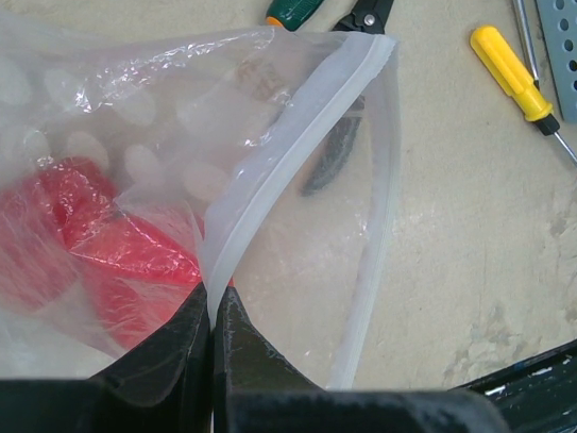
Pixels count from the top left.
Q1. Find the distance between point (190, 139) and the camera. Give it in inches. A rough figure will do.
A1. I'd estimate 12 inches.

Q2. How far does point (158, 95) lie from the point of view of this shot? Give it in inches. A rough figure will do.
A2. 12 inches from the camera.

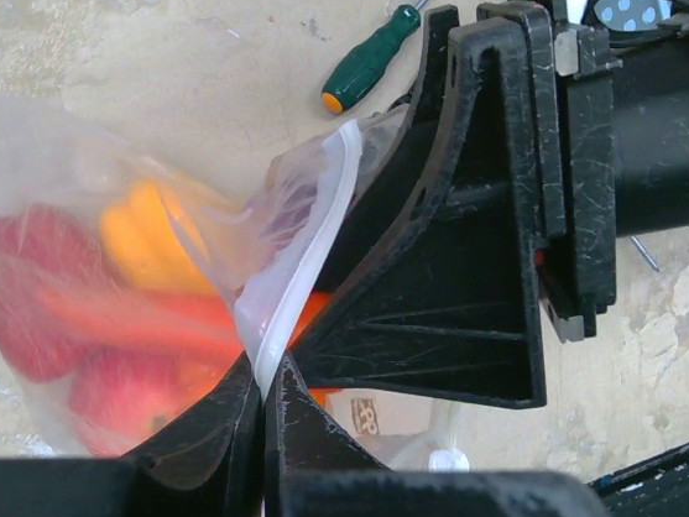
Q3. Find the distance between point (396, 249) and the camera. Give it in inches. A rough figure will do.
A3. I'd estimate 6 inches.

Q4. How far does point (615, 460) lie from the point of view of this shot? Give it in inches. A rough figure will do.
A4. 16 inches from the camera.

